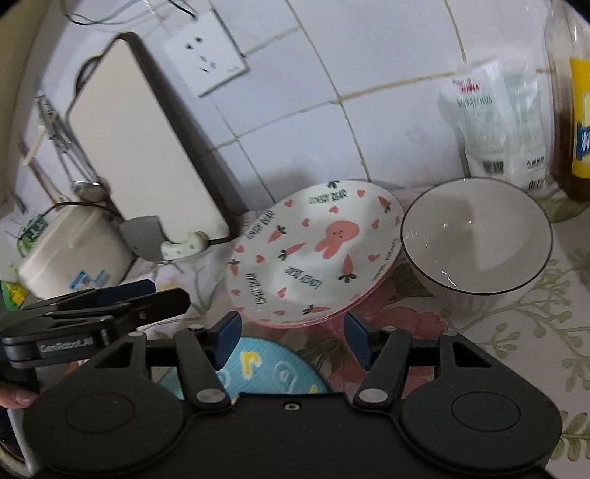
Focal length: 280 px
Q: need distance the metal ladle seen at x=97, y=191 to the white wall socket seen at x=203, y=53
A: Around 0.352m.
